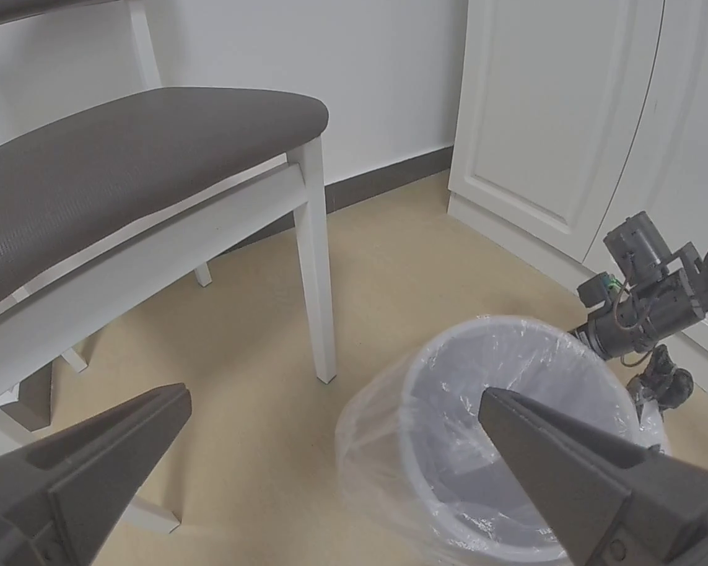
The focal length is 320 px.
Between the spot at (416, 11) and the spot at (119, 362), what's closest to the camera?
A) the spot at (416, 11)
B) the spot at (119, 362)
B

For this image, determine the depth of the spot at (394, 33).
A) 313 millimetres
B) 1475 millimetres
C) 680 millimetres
C

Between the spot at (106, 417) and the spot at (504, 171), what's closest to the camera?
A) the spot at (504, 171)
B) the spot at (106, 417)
B

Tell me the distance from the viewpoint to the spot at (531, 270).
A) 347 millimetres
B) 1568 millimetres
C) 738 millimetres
C

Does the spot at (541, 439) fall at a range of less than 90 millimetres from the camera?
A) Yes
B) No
A

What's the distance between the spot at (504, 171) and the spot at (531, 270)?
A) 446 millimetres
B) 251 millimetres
B

